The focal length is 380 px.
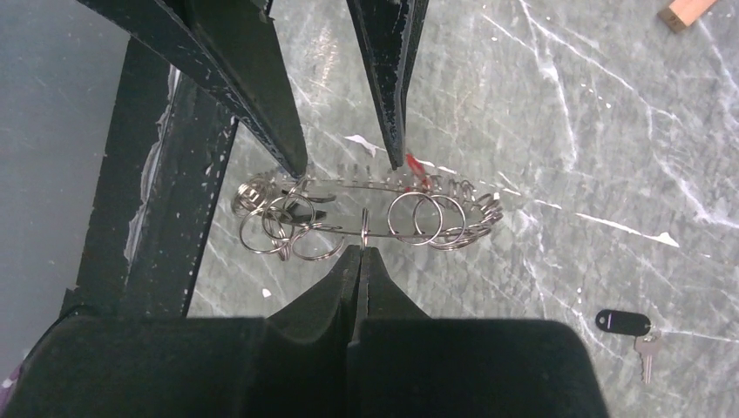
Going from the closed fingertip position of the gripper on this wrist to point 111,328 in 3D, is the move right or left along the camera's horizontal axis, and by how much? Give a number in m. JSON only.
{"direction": "left", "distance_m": 0.018}

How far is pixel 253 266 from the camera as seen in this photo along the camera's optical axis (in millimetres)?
378

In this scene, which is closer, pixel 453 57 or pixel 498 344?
pixel 498 344

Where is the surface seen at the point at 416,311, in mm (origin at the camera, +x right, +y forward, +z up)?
(9, 88, -24)

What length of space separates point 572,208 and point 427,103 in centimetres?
16.8

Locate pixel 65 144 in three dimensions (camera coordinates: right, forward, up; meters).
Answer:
(-0.308, 0.371, 0.063)

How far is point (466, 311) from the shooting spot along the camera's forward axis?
37.0 cm

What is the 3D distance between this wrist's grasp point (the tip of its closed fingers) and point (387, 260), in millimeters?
223

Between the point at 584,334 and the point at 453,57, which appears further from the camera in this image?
the point at 584,334

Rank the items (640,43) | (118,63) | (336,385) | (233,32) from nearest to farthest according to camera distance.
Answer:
1. (336,385)
2. (233,32)
3. (640,43)
4. (118,63)

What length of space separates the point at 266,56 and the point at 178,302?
12.95 inches

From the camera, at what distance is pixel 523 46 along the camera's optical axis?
339mm

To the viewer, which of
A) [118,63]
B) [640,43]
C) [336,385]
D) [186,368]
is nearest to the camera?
[186,368]

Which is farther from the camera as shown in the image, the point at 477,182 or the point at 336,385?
the point at 477,182

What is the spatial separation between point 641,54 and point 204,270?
1.508 feet

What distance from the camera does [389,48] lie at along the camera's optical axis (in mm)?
113

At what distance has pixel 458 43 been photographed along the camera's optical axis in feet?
1.122

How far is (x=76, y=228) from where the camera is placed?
1.247ft

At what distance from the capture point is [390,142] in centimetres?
14.8

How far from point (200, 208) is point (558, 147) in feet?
1.142

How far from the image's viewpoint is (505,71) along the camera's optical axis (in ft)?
1.123

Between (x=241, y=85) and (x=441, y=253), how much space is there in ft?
0.906

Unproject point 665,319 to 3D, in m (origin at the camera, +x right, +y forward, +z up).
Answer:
(0.278, 0.359, -0.108)

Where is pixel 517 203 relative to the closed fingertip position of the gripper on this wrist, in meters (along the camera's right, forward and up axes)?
(0.138, 0.206, 0.022)

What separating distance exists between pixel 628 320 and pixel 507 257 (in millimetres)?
130

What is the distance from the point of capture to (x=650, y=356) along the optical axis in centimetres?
36.3

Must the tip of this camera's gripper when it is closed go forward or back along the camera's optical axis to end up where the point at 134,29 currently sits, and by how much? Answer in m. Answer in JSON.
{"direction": "back", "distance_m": 0.046}
